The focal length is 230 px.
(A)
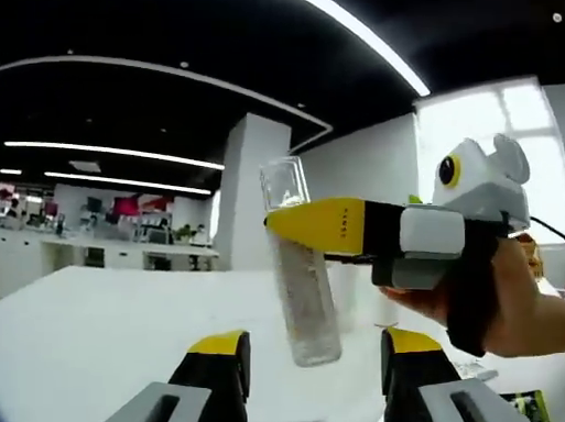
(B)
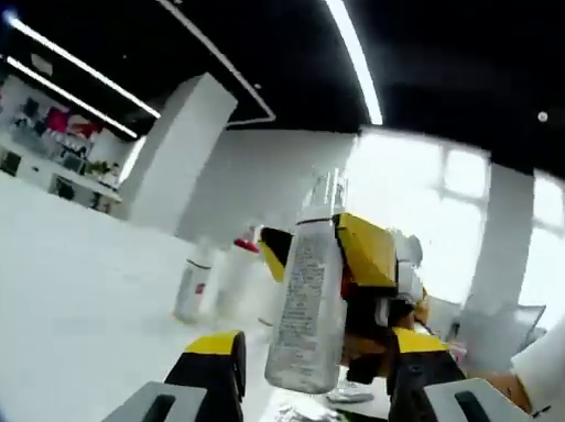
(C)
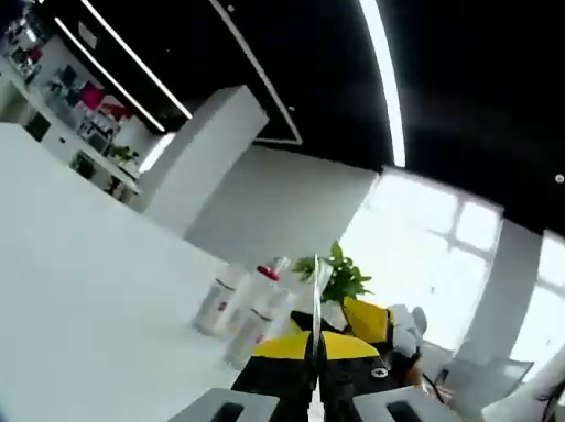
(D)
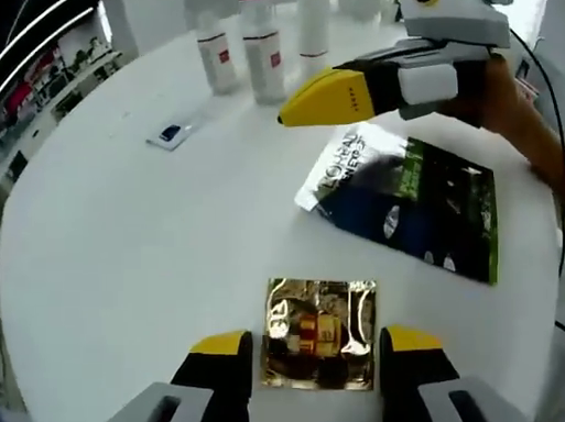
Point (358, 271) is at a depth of thirteen centimetres.
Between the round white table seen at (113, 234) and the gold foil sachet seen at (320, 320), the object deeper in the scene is the round white table.
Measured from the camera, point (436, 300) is twelve centimetres away.
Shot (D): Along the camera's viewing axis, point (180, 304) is fourteen centimetres out.
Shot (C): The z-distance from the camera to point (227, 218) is three hundred fifty-nine centimetres.
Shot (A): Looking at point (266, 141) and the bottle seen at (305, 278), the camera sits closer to the bottle seen at (305, 278).
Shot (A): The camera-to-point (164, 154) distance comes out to four hundred twenty centimetres.
